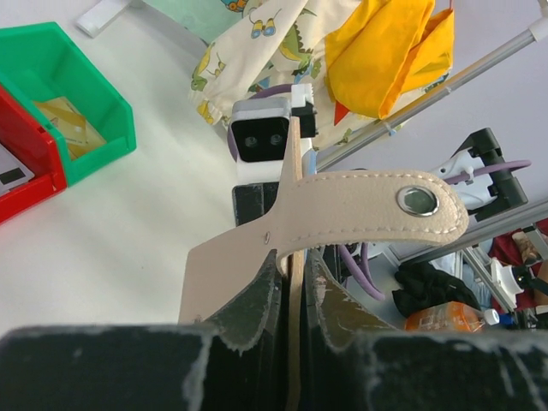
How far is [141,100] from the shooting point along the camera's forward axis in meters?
0.641

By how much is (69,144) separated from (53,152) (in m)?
0.091

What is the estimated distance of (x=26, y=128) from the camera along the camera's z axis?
421 mm

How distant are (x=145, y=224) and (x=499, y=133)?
0.720 meters

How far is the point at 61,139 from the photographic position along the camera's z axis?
43.8 centimetres

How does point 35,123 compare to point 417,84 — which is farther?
point 417,84

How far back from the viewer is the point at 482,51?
673 mm

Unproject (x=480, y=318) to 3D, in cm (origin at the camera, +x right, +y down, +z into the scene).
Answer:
(46.0, 25.3, 78.8)

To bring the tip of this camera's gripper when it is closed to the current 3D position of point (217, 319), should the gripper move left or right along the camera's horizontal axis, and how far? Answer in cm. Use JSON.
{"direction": "left", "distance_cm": 2.1}

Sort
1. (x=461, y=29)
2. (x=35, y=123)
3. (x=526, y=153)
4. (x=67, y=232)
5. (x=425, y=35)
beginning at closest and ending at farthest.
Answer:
(x=35, y=123)
(x=67, y=232)
(x=425, y=35)
(x=461, y=29)
(x=526, y=153)

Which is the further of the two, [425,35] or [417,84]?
[417,84]

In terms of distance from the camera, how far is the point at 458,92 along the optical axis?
0.746 metres

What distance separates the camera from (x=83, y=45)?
61.0cm

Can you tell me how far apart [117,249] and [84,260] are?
0.144 ft

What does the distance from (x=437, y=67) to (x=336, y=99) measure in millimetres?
213

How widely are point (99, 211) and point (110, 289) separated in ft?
0.352

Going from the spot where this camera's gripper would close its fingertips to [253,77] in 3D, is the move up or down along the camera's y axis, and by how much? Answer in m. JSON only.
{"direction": "up", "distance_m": 0.188}

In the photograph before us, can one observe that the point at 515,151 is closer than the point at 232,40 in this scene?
No

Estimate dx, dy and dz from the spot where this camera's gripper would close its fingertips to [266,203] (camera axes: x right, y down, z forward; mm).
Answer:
(-13, -20, 104)

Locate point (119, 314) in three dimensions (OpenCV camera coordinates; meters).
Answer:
(-0.190, 0.135, 0.469)

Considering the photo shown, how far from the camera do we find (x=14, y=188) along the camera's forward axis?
0.437 m

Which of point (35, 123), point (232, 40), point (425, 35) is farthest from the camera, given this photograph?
point (425, 35)

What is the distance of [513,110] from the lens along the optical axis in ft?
2.368

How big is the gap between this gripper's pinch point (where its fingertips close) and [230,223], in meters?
0.512

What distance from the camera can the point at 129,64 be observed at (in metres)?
0.658

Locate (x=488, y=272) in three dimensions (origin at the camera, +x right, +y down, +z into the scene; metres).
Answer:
(0.842, 0.264, 1.390)

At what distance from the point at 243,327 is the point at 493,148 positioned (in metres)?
0.416
